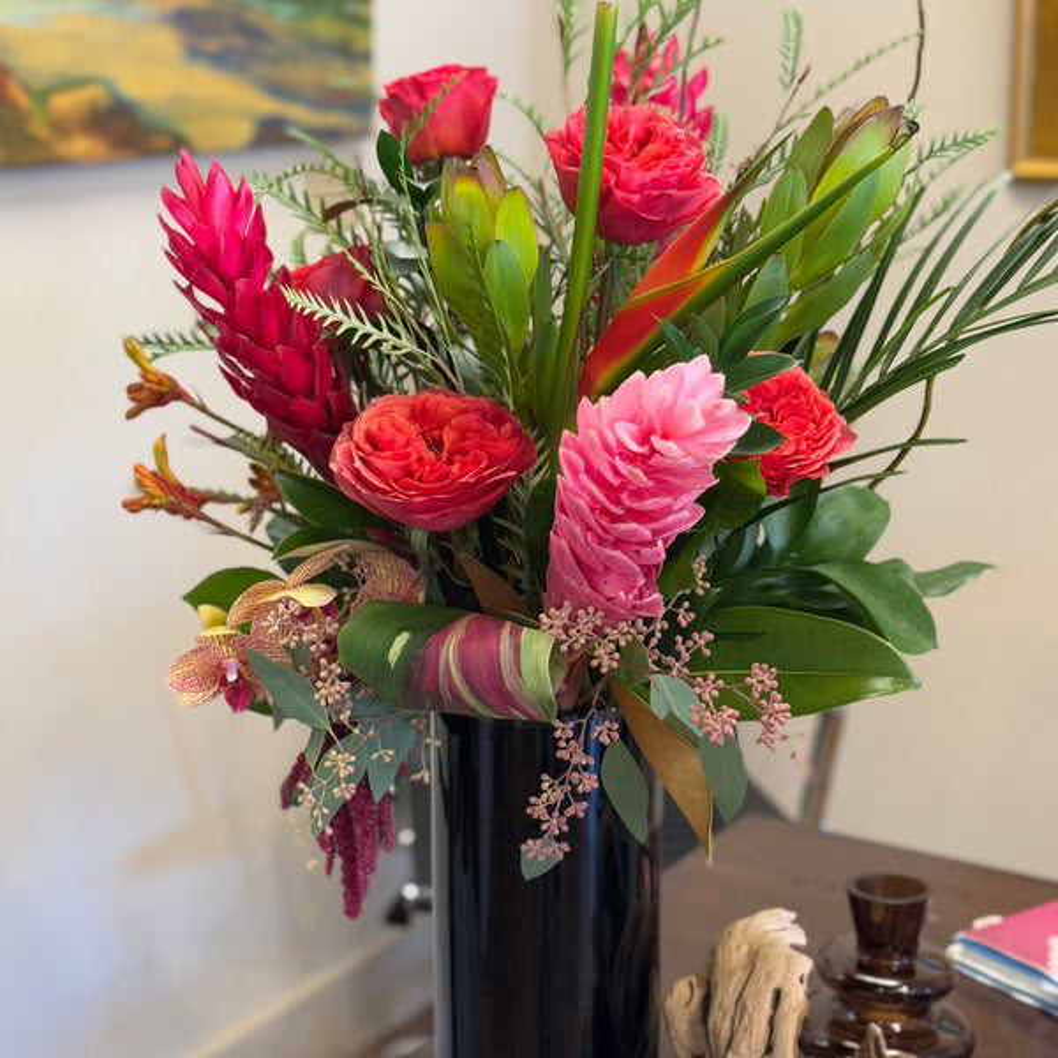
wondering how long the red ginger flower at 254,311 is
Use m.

about 0.184 m

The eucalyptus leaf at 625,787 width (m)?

about 0.022 m

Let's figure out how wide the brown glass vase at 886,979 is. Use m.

about 0.112 m

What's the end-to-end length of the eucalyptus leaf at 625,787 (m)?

about 0.055 m

